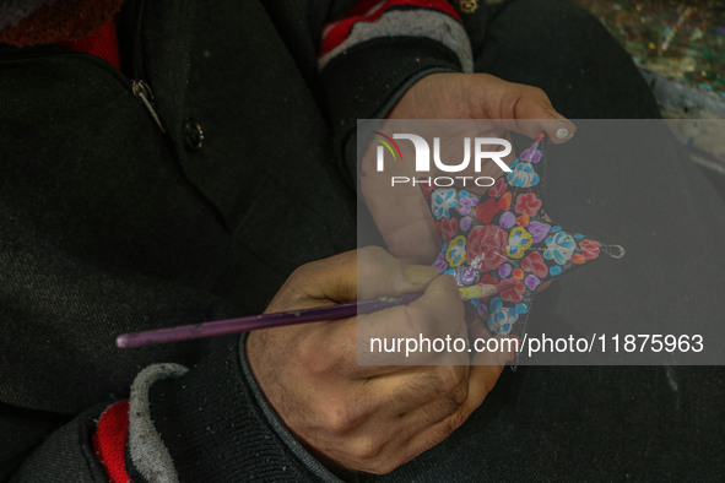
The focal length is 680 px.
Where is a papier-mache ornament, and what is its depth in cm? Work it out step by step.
Location: (506, 242)
Edges: (491, 188), (523, 330)
Size in pixels = √((523 - 491)² + (330 - 188)²) = 146 px
Physical size ≈ 6.9 cm
Depth = focal length · physical size / size in pixels = 680 · 6.9 / 146 = 32.1 cm
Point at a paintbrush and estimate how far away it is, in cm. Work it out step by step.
Location: (281, 318)
Edges: (115, 343), (494, 288)
Size in pixels = √((494 - 115)² + (343 - 288)²) = 383 px
Physical size ≈ 15.8 cm
Depth = focal length · physical size / size in pixels = 680 · 15.8 / 383 = 28.1 cm
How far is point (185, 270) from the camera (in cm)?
41.8
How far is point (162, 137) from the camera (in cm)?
40.2
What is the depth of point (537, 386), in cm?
41.6
